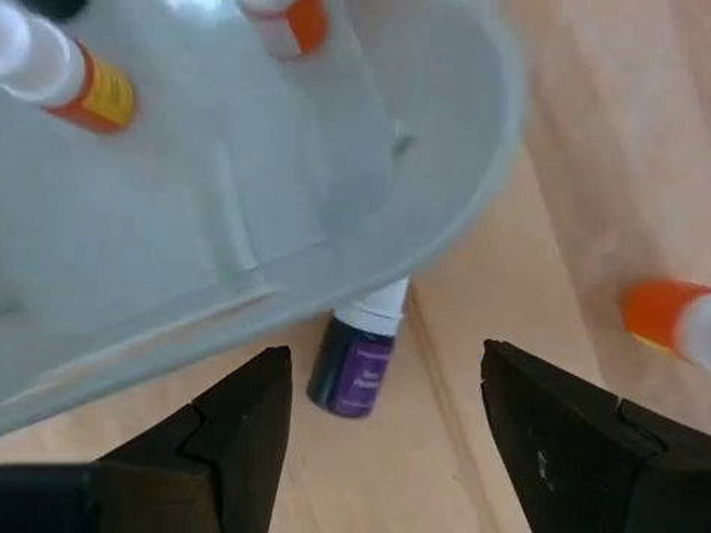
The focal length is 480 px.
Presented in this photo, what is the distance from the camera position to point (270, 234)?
0.449 feet

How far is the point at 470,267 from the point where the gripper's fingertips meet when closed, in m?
0.043

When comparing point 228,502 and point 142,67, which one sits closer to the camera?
point 228,502

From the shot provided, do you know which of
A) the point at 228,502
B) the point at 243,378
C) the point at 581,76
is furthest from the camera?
the point at 581,76

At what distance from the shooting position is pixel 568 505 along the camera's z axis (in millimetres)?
74

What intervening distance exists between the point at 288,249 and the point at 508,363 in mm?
70

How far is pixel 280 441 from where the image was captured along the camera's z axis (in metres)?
0.092

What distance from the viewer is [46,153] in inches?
5.40

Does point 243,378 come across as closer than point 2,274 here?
Yes

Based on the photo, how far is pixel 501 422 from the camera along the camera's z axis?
0.096 m

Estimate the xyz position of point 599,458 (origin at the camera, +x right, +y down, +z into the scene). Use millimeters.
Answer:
(33, 26, 66)

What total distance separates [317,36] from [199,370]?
10.1 cm

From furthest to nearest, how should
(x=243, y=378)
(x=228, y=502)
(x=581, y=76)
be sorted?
(x=581, y=76) → (x=243, y=378) → (x=228, y=502)

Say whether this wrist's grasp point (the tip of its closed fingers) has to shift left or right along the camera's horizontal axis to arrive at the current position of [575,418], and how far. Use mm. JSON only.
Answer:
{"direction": "right", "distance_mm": 26}

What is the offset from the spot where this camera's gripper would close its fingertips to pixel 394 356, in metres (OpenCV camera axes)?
(0.005, 0.006, 0.030)

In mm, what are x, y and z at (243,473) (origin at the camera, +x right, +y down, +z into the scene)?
(-16, 30, 69)

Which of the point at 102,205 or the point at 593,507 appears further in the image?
the point at 102,205

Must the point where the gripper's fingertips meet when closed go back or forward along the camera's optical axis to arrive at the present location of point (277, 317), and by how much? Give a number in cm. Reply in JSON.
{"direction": "back", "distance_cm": 4.7}

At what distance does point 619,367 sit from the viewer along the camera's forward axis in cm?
13.8

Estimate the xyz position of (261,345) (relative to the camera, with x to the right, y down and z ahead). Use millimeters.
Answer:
(-28, 23, 140)

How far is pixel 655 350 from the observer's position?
0.137 m

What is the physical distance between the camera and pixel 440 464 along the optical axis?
5.57 inches

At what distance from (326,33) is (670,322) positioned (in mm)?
114

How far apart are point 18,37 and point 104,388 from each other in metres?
0.079

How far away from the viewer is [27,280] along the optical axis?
0.140 metres

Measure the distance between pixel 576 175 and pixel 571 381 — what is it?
72 mm

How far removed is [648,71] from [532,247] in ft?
0.185
